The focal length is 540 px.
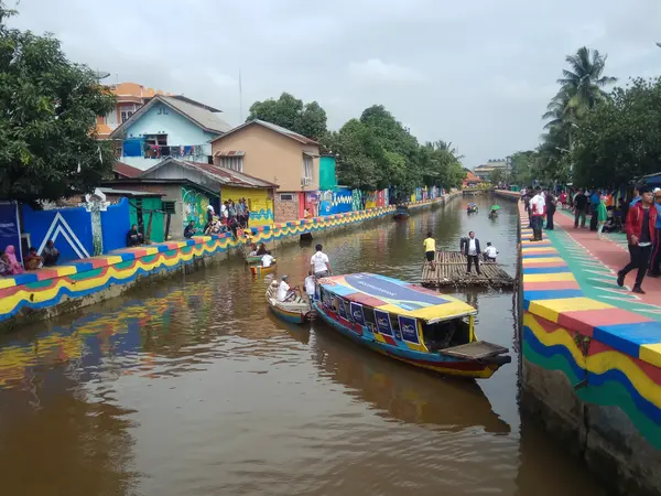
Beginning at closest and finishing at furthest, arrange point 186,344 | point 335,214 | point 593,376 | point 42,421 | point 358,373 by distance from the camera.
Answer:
1. point 593,376
2. point 42,421
3. point 358,373
4. point 186,344
5. point 335,214

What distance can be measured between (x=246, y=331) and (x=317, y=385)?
4.54 meters

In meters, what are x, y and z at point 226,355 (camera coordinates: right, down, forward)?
(-2.54, 2.62, 13.28)

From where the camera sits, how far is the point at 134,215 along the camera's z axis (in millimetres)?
25799

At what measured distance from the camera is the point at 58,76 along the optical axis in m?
15.3

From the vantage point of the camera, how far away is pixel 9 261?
1565 centimetres

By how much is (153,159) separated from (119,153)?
2462 mm

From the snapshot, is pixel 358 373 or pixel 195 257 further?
pixel 195 257

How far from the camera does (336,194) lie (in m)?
52.4

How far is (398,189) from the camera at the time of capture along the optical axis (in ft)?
234

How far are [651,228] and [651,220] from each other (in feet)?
0.61

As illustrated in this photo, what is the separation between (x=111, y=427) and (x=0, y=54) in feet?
33.9

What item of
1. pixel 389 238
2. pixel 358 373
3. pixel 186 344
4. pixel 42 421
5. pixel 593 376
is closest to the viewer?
pixel 593 376

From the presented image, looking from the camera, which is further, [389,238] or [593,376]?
[389,238]

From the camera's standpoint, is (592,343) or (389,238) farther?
(389,238)

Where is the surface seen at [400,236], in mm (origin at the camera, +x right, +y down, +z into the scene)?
(5383, -887, 42046)

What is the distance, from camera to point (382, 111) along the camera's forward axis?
7813cm

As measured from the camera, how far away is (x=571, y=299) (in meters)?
9.49

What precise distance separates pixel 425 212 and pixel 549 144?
83.1 feet

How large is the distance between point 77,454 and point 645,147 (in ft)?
70.8

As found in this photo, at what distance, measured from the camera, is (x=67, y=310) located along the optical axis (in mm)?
17026

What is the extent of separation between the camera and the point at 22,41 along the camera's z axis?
1519 centimetres

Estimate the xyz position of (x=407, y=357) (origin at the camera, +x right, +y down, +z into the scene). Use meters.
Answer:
(1.64, 2.36, 11.73)
